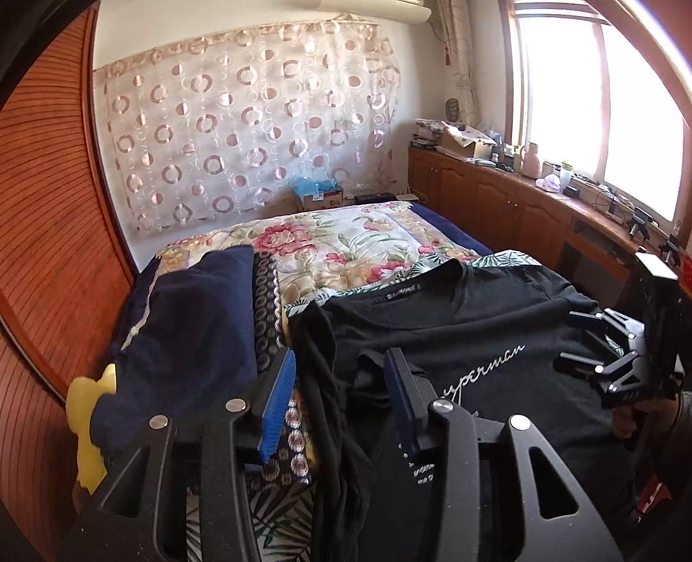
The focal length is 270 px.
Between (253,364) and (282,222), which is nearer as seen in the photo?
(253,364)

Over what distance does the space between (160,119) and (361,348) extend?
191.0 centimetres

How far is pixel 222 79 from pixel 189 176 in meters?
0.710

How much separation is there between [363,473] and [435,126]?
6.651ft

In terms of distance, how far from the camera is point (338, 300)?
0.341m

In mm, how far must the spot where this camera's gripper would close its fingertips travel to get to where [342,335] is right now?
170

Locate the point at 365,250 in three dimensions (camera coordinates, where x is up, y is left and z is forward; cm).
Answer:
(15.7, -10.2, 101.1)

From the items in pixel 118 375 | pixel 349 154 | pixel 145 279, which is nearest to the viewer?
pixel 118 375

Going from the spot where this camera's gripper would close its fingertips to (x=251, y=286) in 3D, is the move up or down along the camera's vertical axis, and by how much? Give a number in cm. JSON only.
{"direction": "up", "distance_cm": 4.0}

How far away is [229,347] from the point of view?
0.198 metres

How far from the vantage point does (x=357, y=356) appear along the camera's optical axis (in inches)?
10.52

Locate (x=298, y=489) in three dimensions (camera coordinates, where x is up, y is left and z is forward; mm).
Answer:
(-169, 34, 181)

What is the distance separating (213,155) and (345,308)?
5.640 ft

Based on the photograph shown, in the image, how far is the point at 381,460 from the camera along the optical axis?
193 millimetres

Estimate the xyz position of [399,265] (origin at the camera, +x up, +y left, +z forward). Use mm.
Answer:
(91, -211, 916)

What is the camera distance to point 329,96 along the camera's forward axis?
1.490 metres

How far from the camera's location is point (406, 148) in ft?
6.129

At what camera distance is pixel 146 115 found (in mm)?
1118

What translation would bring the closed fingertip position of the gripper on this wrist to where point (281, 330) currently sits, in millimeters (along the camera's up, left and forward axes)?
(-2, 53, 114)

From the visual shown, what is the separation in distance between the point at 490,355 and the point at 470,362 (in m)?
0.031

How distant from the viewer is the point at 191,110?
4.070 ft

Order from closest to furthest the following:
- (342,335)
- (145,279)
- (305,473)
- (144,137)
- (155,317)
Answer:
(305,473) → (155,317) → (342,335) → (145,279) → (144,137)

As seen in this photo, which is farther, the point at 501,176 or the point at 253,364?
the point at 501,176

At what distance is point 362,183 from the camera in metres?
1.934

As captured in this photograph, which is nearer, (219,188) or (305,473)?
(305,473)

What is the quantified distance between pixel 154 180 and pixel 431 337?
1.958 metres

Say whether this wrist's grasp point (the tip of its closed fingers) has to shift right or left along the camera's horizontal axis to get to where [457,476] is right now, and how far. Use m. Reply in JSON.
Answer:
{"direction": "right", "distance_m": 0.029}
